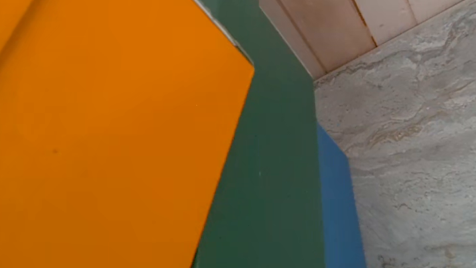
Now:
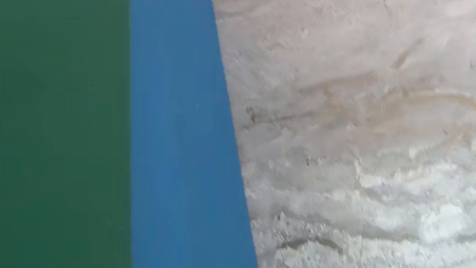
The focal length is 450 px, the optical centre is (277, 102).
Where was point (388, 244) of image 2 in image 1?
out of view
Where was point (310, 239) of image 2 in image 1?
out of view
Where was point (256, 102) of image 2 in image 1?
[386, 252]
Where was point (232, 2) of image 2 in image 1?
[365, 162]
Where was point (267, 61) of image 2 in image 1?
[396, 218]
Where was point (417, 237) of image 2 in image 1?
out of view
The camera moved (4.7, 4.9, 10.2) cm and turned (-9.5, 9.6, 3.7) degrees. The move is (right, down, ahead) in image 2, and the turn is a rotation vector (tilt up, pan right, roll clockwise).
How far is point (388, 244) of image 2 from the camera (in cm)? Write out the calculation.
In image 1: out of view, so can't triangulate
Estimated depth ~ 24.0 cm
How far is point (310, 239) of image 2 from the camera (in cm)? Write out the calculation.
In image 1: out of view, so can't triangulate
Estimated depth ~ 25.8 cm
